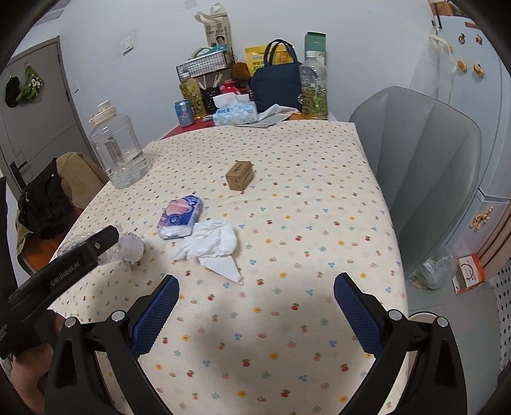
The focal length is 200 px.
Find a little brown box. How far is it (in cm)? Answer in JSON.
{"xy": [240, 176], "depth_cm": 30.7}
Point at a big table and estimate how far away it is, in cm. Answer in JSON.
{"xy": [319, 223], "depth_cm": 24.9}
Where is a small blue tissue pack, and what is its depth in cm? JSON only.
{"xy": [180, 217], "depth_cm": 26.6}
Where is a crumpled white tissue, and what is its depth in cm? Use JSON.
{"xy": [211, 246], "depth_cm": 21.3}
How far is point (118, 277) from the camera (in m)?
0.228
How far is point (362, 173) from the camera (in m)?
0.317
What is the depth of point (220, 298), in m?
0.196
